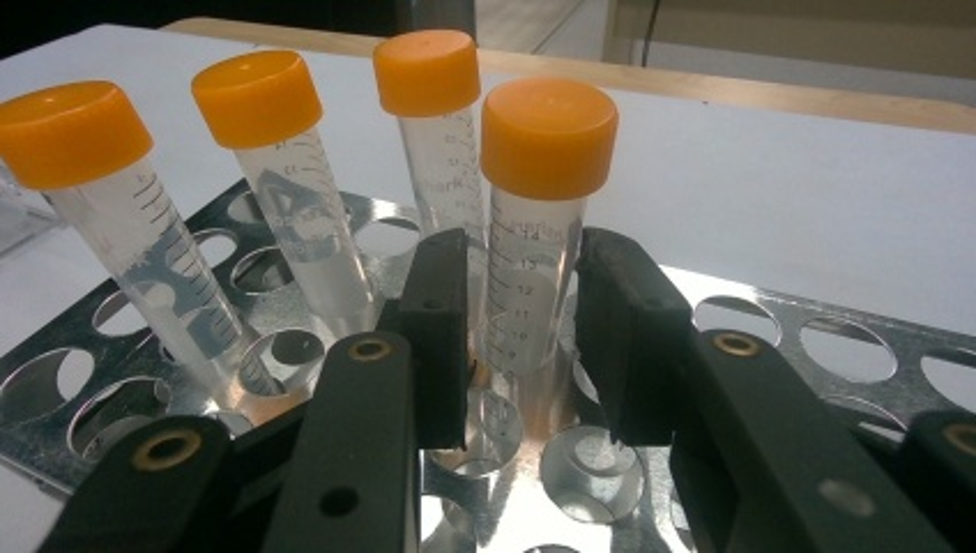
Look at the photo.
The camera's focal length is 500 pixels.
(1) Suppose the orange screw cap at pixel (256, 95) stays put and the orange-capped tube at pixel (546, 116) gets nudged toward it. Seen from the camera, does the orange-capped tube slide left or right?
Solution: Left
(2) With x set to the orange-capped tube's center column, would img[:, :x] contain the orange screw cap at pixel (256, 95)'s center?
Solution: Yes
